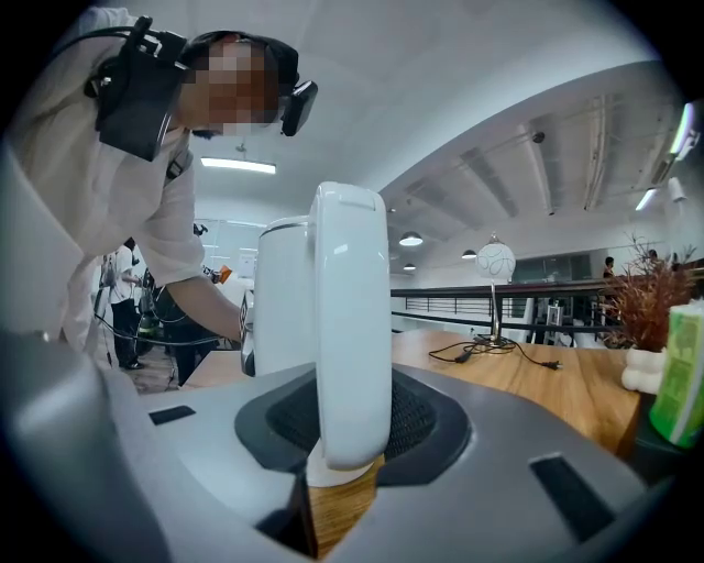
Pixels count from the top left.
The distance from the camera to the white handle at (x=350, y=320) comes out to 0.07 meters.
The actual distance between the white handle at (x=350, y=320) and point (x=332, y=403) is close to 0.04 meters.
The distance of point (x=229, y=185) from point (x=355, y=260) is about 4.32 meters.
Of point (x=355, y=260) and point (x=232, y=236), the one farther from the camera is point (x=232, y=236).
